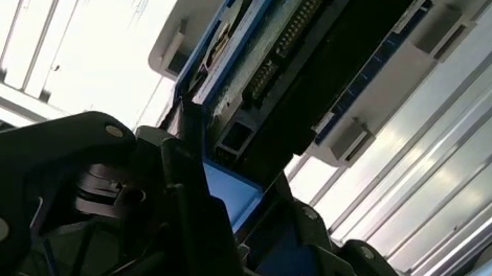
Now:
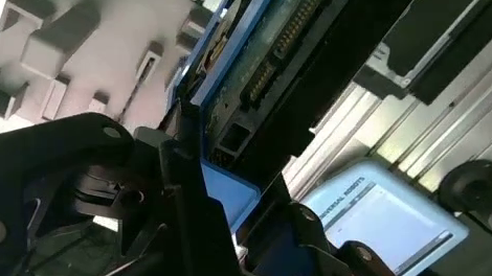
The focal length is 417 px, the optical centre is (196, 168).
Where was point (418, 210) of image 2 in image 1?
out of view
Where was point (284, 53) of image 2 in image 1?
moved
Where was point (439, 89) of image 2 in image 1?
out of view
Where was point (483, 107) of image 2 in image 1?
out of view
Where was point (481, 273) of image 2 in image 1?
out of view
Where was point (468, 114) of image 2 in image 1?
out of view
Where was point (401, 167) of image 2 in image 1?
out of view
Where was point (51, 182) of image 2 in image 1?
on the gripper
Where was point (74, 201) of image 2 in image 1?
on the gripper
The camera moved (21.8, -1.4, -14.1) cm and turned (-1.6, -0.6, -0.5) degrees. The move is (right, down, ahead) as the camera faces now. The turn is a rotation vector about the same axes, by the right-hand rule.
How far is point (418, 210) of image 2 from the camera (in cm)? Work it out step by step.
In image 1: out of view, so can't triangulate
Depth by eye ≈ 53.4 cm
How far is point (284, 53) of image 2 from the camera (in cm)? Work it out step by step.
In image 1: it moved, so can't triangulate
Depth by eye ≈ 12.0 cm
